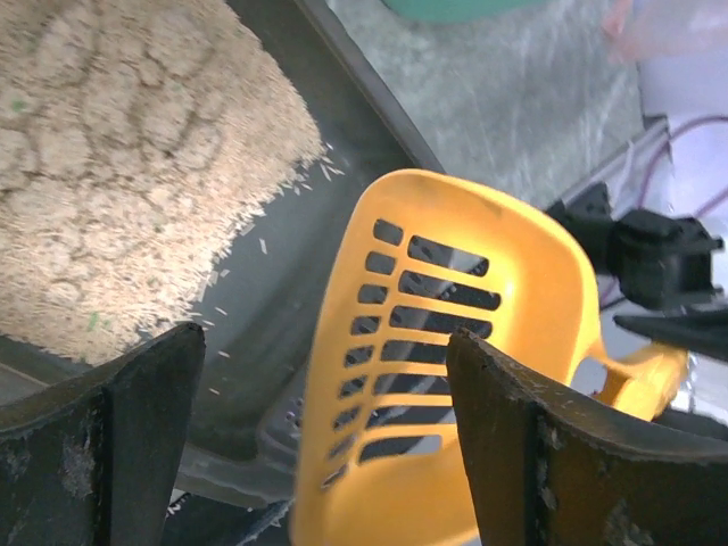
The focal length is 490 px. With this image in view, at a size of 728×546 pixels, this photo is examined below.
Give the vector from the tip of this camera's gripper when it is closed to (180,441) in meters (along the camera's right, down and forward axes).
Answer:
(-0.036, 0.026, -0.023)

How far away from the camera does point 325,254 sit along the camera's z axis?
0.371 meters

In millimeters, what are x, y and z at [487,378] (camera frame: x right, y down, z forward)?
(27, 23, 109)

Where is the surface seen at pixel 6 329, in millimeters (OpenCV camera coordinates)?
(-183, 29, 241)

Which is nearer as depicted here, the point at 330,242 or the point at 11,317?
the point at 11,317

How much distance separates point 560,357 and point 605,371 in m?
0.084

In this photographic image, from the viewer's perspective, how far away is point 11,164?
0.739ft

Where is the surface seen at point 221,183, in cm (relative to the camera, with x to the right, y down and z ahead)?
(-9.1, -5.7, 30.7)

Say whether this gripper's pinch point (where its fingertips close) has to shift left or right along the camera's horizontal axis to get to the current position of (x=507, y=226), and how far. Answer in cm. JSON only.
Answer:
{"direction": "right", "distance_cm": 6.1}

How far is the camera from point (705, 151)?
68.9 cm

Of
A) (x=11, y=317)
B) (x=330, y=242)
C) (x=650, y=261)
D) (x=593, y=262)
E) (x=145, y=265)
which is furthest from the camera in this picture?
(x=593, y=262)

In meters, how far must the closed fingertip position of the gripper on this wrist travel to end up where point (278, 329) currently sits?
0.213

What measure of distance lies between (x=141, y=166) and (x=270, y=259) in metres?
0.106

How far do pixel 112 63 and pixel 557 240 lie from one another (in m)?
0.236

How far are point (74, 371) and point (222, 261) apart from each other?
108mm

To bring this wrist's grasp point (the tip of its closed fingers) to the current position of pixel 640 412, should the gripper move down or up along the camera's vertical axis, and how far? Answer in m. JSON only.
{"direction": "down", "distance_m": 0.051}

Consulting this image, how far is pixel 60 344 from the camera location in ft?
0.864

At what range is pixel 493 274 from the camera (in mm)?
180

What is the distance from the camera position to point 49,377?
260 mm

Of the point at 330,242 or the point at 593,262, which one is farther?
the point at 593,262

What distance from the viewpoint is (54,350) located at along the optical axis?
262mm

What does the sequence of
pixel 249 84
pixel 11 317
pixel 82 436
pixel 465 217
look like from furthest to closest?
pixel 249 84 > pixel 11 317 > pixel 465 217 > pixel 82 436

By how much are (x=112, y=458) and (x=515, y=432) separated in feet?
0.247

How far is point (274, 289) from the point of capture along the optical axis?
0.348 metres

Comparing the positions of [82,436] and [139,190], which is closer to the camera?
[82,436]

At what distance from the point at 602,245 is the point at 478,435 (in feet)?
1.486

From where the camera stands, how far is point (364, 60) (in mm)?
271
